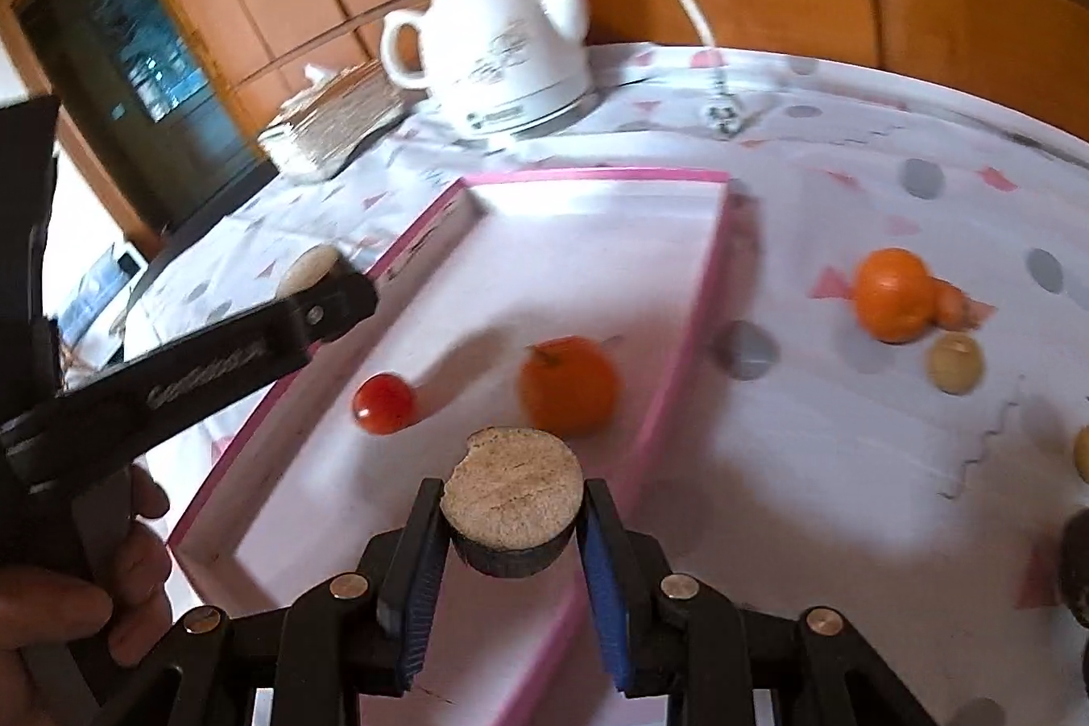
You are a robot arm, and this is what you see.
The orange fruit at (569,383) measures 3.6 cm across.
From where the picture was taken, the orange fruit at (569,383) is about 17.3 cm away.
